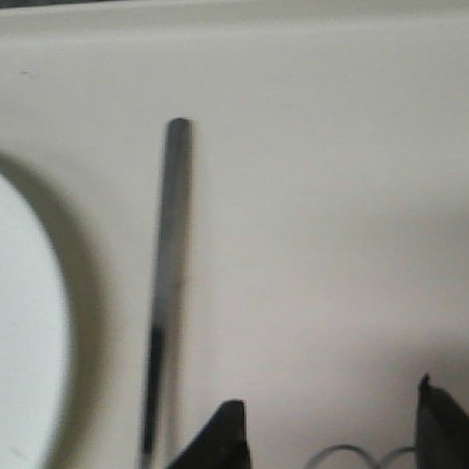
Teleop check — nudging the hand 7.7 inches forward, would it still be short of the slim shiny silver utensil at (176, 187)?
nope
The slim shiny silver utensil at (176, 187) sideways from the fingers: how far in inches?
left by 2.3
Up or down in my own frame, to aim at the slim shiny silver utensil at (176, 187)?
up
